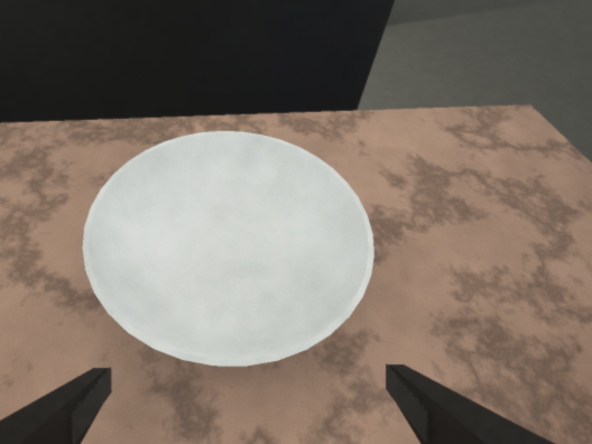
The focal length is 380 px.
In the real scene, the bowl at (x=228, y=248) and the surface at (x=176, y=301) are separated by 4.9 cm, point to point.
The z-distance from the camera to the bowl at (x=228, y=248) is 24.6 cm.
Between the surface at (x=53, y=163) and the surface at (x=176, y=301), the nearer to the camera turns out to be the surface at (x=176, y=301).
Of the surface at (x=133, y=265) and the surface at (x=269, y=33), the one nearer the lens is the surface at (x=133, y=265).
Seen from the camera, the surface at (x=172, y=24) lies at a depth of 58.8 cm.
Looking at the surface at (x=268, y=280) and the surface at (x=369, y=116), the camera sits closer to the surface at (x=268, y=280).
The Euclidean distance from the surface at (x=268, y=280) to the surface at (x=133, y=265) measures 8.3 cm.
